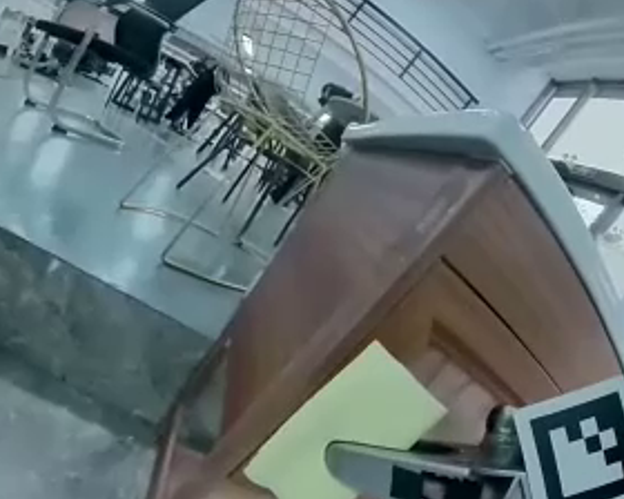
How far away from the viewer does the cloth at pixel column 368, row 395 sit, in mm? A rough figure will do. 218 mm
How much distance separates the camera from pixel column 460, row 482, in mm? A rough figure will do. 158 mm
Estimate the camera's range to pixel column 400, row 326. Use mm. A rough figure will do. 245 mm
